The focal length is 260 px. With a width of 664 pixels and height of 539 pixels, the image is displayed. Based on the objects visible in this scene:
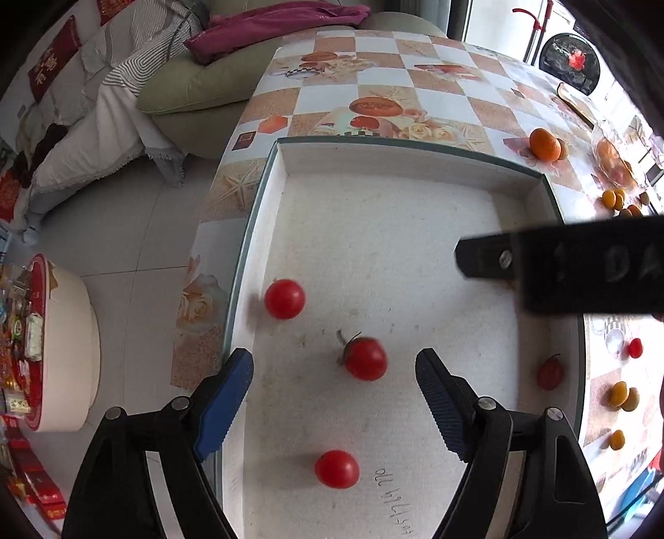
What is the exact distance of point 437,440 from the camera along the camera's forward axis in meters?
0.119

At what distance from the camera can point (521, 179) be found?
15.0cm

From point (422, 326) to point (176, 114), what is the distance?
2.976 ft

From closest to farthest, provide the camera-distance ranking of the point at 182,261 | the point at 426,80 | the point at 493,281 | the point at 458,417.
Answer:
the point at 458,417 → the point at 493,281 → the point at 426,80 → the point at 182,261

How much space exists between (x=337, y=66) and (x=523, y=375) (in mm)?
388

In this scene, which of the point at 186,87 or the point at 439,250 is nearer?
the point at 439,250

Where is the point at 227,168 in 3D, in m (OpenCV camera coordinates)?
(-0.096, -0.102, 0.199)

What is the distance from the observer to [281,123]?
213mm

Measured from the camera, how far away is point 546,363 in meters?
0.118

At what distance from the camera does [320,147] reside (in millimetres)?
160

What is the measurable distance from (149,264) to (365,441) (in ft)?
3.474

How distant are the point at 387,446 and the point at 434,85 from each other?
1.187ft

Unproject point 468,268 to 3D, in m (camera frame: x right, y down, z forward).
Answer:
(0.061, -0.007, 0.105)

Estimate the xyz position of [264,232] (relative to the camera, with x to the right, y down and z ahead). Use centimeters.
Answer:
(-4.4, -3.2, 15.5)

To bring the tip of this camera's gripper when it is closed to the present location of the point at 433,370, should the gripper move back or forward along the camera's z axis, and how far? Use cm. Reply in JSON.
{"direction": "back", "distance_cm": 4.1}

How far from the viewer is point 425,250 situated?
6.19 inches

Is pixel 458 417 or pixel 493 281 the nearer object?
pixel 458 417

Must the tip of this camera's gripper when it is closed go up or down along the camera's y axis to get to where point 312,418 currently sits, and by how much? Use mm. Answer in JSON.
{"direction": "down", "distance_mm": 42}

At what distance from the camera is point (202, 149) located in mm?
750

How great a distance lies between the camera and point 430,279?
15.1 cm

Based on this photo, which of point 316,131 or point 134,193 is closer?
point 316,131

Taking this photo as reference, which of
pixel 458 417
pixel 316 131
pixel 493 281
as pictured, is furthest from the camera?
pixel 316 131

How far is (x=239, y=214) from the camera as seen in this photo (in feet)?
0.593

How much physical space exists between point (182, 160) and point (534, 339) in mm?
1236

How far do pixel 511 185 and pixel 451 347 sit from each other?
5.50 inches

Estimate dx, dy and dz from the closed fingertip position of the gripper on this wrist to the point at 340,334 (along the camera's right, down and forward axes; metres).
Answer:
(0.003, -0.005, 0.014)

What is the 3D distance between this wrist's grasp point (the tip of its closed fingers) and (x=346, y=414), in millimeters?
39
